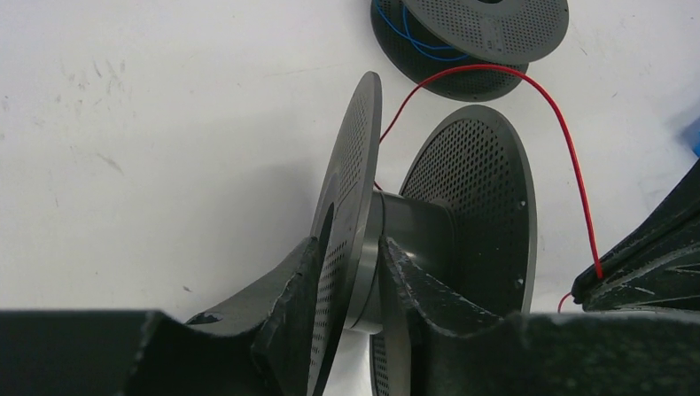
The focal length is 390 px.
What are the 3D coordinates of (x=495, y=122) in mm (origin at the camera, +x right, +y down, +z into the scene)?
(69, -36, 182)

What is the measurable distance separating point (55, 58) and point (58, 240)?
0.526 ft

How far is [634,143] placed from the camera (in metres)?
0.446

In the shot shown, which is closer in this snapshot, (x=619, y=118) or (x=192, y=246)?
(x=192, y=246)

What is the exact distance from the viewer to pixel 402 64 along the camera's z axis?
403 millimetres

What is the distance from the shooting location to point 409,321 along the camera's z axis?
0.072 metres

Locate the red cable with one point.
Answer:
(483, 66)

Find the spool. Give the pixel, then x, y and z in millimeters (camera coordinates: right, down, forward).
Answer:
[480, 196], at (64, -1, 188)

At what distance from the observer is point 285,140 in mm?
347

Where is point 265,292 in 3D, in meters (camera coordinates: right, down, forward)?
(-0.020, 0.022, 0.089)

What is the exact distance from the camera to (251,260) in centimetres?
30.6

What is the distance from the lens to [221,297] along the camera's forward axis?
29.2cm

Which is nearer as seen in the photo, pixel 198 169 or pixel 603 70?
pixel 198 169

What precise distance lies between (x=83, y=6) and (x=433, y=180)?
13.91 inches

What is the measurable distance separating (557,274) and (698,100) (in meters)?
0.358

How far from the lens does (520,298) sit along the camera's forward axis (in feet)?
0.476

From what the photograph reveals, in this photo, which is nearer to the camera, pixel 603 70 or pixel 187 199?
pixel 187 199

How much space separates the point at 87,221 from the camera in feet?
0.948

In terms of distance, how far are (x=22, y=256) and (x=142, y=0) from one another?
24.9cm
